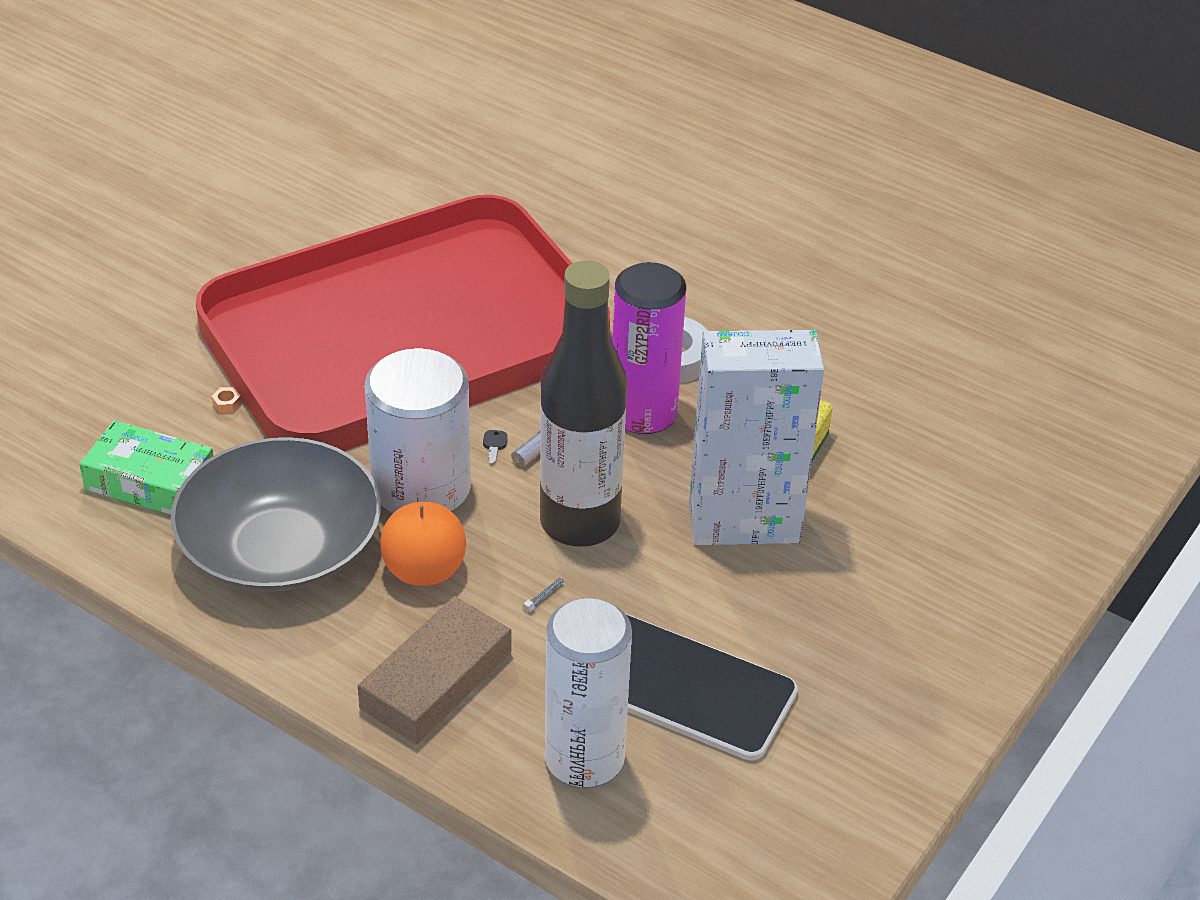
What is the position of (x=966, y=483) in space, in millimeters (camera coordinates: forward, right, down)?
(1565, 279, 25)

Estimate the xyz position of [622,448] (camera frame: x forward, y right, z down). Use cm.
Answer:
(146.6, 1.6, -0.1)

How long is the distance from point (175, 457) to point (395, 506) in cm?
16.8

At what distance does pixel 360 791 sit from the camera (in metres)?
2.083

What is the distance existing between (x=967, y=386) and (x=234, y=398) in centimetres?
57.9

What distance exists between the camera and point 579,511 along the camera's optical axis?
1.481m

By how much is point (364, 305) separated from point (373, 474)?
22.8 centimetres

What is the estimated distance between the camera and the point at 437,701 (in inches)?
53.83

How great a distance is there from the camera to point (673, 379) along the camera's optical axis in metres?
1.563

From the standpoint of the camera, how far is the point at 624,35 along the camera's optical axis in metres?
2.001

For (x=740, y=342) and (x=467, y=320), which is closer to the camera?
(x=740, y=342)

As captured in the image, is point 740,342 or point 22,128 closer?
point 740,342

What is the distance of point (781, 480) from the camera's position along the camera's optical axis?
1467 millimetres

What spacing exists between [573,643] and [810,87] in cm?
85.2

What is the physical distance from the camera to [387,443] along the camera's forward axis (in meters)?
1.470

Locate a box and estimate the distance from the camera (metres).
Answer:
[434, 669], 1.384 metres

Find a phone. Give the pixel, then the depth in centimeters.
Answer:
[705, 691], 140.0 centimeters

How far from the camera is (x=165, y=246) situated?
1746 millimetres

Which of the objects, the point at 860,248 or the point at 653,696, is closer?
the point at 653,696
